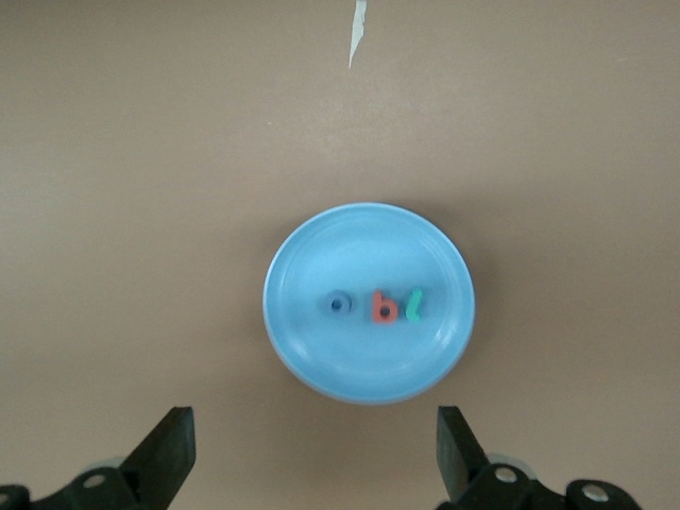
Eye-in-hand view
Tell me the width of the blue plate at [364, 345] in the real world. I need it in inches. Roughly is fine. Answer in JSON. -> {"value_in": 8}
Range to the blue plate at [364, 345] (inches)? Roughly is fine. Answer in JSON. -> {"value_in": 16}
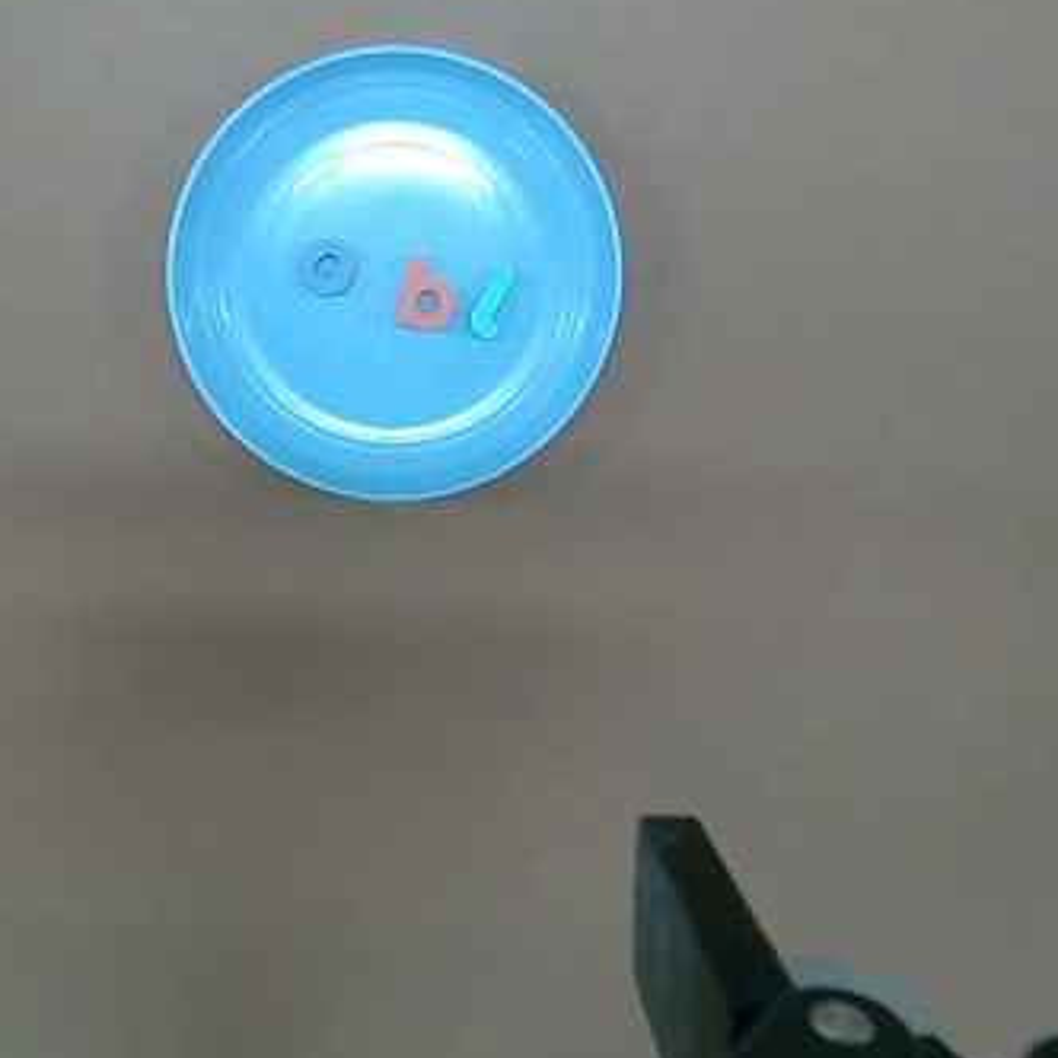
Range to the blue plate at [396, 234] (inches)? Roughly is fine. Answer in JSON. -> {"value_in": 22}
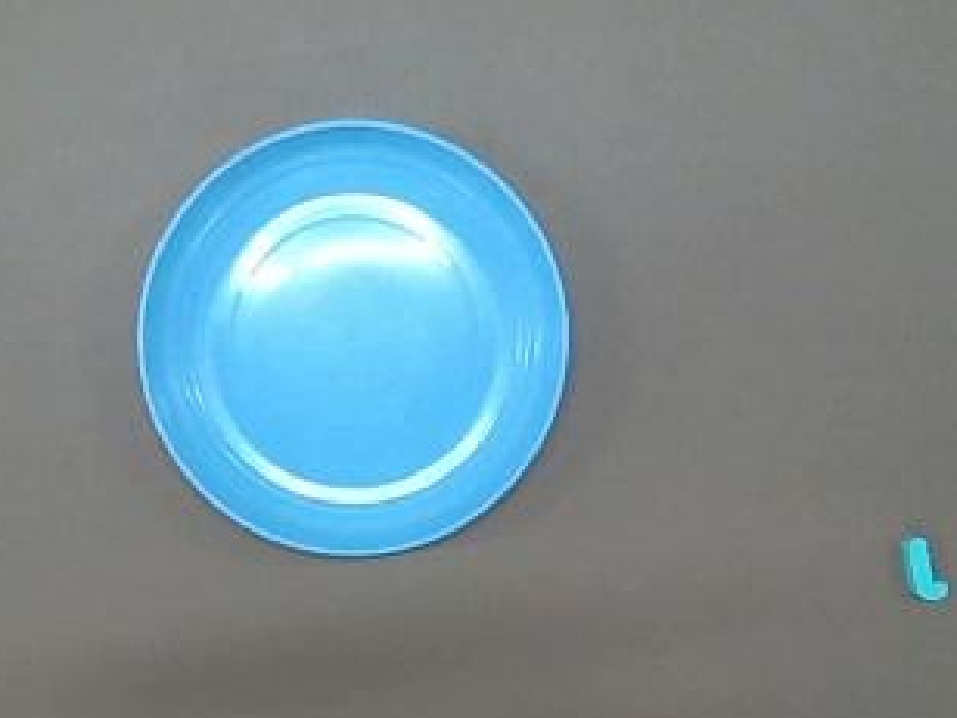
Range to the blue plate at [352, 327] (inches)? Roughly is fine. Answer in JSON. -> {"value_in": 22}
